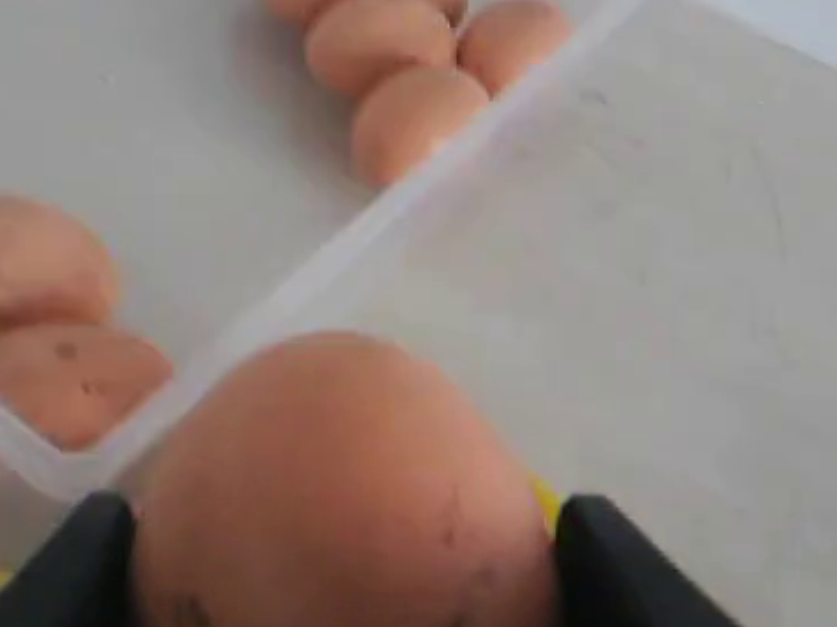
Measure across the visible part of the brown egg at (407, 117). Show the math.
True span ≈ 4.9 cm
Edge pixels: (353, 165), (459, 72)
Span in the image = √((459 − 353)² + (165 − 72)²) = 141 px
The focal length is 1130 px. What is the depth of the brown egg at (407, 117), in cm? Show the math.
Distance from the camera = focal length × true span ÷ span in the image = 1130 × 4.9 ÷ 141 = 39.3 cm
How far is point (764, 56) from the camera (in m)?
0.546
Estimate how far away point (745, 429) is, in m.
0.362
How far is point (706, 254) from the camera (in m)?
0.423
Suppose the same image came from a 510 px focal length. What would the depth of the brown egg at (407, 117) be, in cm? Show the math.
Distance from the camera = focal length × true span ÷ span in the image = 510 × 4.9 ÷ 141 = 17.7 cm
